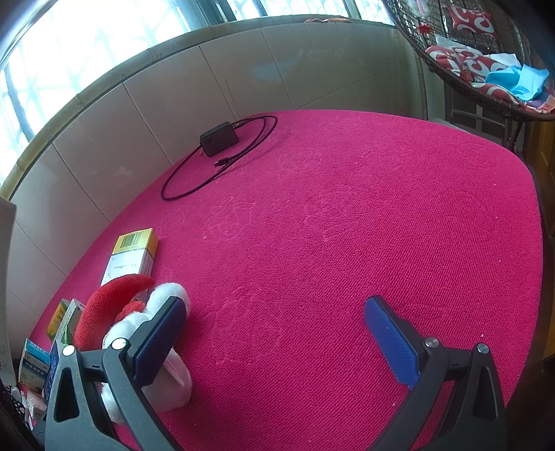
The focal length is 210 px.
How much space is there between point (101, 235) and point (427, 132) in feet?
2.08

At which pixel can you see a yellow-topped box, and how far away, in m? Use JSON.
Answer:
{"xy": [134, 255], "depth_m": 0.204}

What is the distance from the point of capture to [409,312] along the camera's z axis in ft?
0.34

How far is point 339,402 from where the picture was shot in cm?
8.5

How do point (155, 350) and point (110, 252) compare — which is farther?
point (110, 252)

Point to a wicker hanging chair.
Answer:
[428, 59]

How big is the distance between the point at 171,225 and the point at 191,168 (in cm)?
16.3

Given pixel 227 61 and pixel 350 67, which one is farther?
pixel 350 67

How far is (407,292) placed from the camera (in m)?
0.11

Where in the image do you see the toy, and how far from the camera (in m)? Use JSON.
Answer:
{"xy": [122, 330], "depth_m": 0.079}

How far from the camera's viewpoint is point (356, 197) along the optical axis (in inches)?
7.01

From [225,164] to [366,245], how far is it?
257 millimetres

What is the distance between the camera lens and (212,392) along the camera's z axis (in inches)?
4.33

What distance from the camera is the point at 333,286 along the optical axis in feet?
0.44

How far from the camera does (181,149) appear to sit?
0.44 m

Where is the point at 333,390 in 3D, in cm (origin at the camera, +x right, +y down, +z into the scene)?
(3.2, 8.5, 9.2)

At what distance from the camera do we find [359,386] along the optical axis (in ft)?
0.29

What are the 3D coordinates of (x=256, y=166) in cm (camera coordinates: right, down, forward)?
(-2.5, -9.5, 28.1)

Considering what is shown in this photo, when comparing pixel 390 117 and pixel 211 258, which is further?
pixel 390 117

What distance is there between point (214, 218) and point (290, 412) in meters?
0.20
